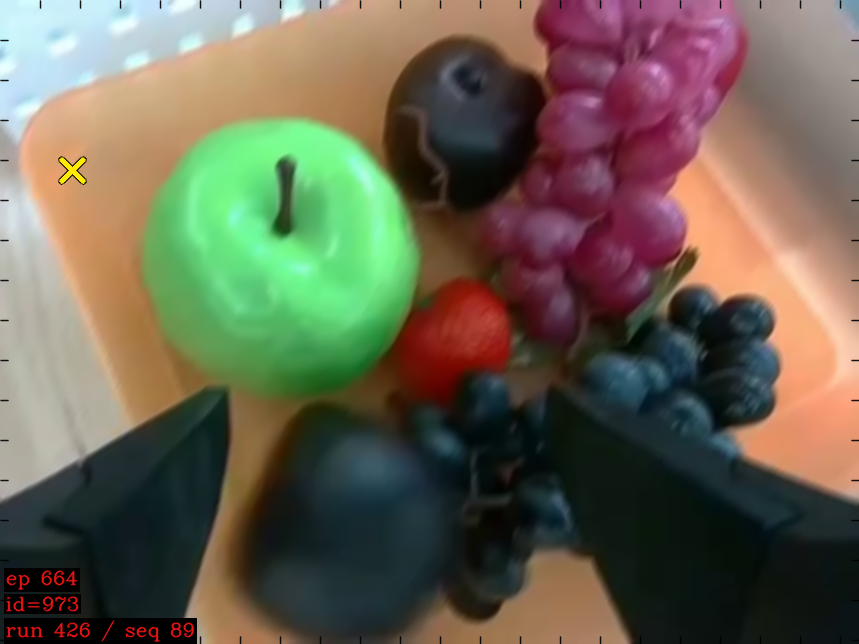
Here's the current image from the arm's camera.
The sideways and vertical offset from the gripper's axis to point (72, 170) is nine centimetres left and four centimetres up.
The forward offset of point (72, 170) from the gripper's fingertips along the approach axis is seven centimetres.
